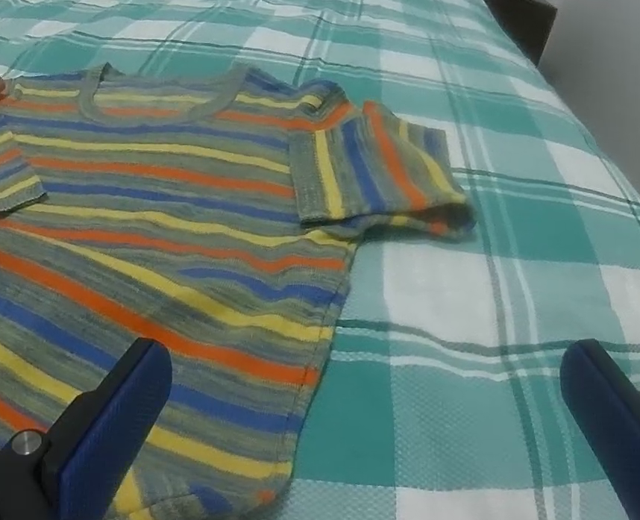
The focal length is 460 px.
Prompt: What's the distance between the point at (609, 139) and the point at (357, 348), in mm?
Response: 1426 millimetres.

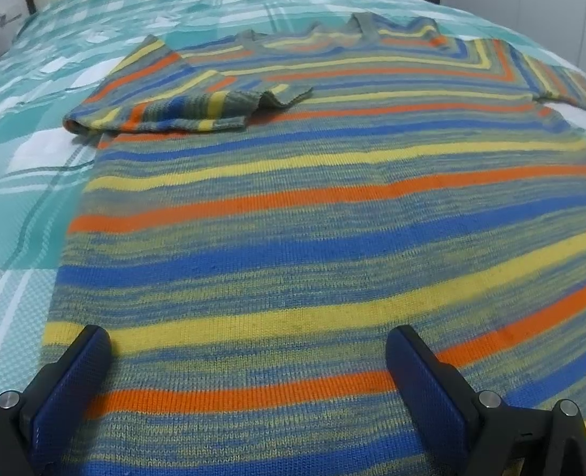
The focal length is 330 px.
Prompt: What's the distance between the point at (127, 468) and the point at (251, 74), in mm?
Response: 277 millimetres.

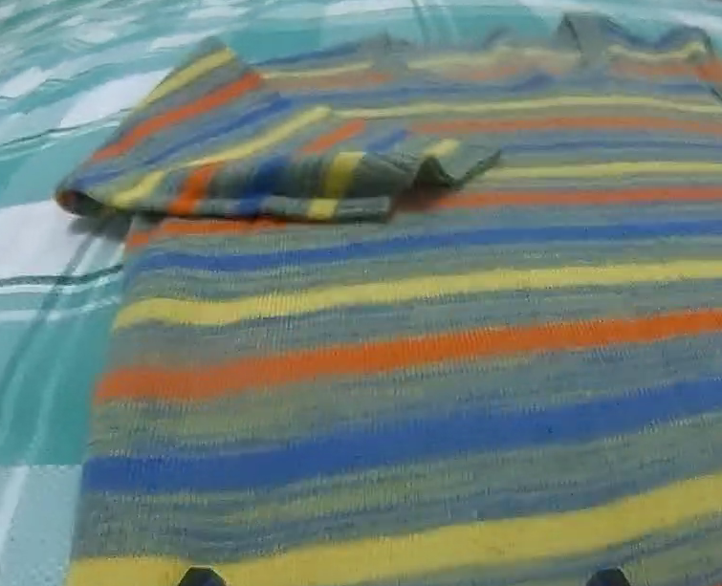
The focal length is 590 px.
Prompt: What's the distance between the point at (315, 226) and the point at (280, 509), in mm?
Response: 115 millimetres.

